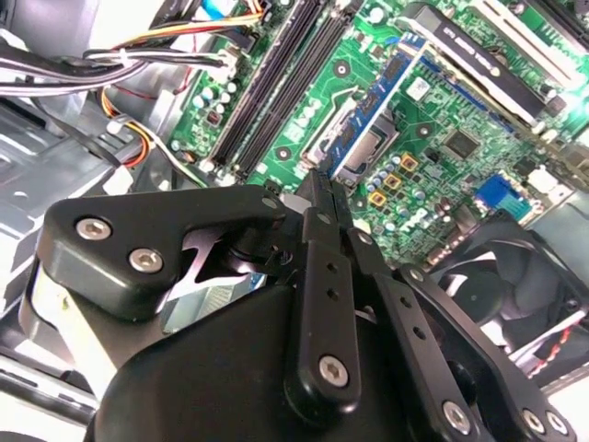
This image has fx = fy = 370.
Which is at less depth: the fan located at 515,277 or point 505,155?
The fan located at 515,277
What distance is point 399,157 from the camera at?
Roughly 0.277 meters
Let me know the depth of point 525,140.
Roughly 0.264 meters
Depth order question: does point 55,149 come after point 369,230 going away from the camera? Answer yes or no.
No
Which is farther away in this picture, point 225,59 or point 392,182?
Point 392,182
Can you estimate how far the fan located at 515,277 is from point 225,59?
Roughly 0.219 meters
